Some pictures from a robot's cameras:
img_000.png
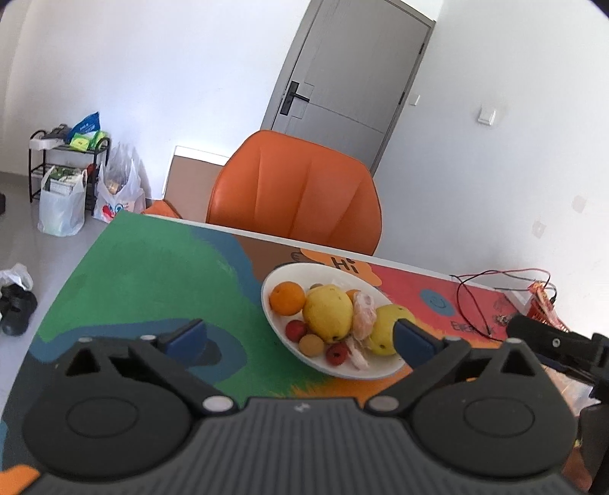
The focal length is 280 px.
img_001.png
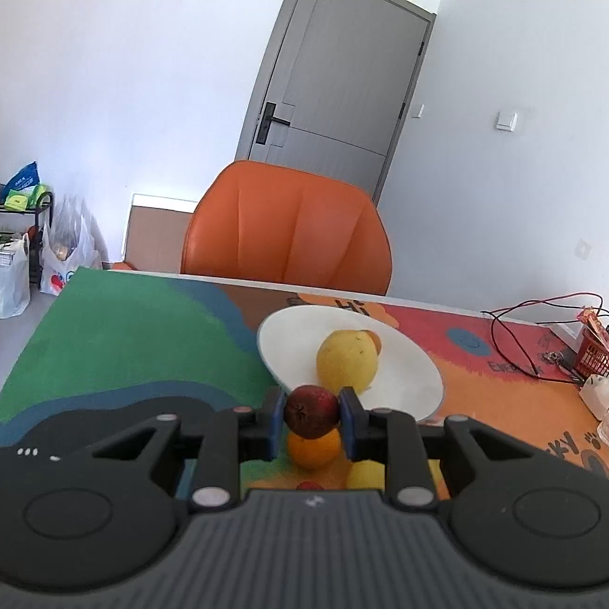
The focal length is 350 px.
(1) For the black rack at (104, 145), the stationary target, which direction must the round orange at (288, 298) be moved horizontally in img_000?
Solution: Left.
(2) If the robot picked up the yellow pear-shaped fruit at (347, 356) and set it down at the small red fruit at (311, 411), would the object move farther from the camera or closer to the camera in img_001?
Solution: Closer.
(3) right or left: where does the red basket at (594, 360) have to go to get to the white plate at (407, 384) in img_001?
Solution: Left.
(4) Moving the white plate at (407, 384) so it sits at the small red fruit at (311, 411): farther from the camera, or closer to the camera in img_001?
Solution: Closer.
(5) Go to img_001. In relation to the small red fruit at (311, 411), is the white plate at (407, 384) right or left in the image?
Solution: Right.
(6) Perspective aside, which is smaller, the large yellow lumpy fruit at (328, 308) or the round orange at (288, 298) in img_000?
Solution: The round orange.
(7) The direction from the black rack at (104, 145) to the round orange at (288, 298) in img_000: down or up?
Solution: Down.
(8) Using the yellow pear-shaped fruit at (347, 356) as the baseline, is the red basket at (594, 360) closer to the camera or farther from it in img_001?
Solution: Farther.
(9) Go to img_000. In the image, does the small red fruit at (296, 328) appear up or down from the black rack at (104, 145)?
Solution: Down.
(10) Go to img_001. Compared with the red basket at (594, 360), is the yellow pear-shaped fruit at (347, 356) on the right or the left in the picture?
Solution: Left.
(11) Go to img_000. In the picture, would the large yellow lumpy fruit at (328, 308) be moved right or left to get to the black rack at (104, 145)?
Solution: Left.
